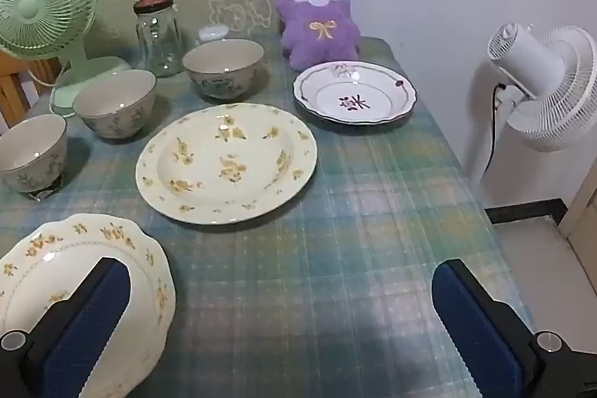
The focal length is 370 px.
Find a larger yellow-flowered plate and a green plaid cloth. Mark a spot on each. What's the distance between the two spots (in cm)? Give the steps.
Larger yellow-flowered plate: at (224, 164), depth ≈ 44.4 cm
Green plaid cloth: at (311, 359), depth ≈ 26.4 cm
Offset in the image plane ≈ 17.9 cm
Depth offset = 44.4 − 26.4 = 18.0 cm
Distance = √(offset in the image plane² + depth offset²) = √(17.9² + 18.0²) = 25.4 cm
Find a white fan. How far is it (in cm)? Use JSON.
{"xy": [560, 74], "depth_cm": 57.4}
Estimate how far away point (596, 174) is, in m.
0.94
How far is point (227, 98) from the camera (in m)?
0.54
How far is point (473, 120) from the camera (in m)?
0.91
